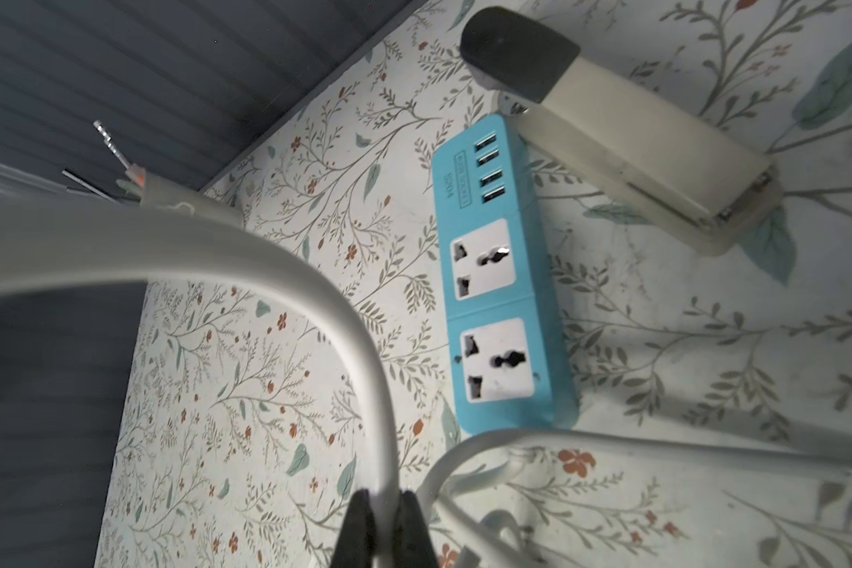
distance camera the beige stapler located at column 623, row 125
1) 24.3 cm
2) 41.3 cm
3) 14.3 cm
3)
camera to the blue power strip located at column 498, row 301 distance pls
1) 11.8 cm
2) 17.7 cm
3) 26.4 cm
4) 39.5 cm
2)
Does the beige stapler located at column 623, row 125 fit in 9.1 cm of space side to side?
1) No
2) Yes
2)
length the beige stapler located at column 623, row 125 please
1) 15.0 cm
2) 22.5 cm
1)
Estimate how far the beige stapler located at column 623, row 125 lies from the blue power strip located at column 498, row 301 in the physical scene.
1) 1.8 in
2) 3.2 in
2)
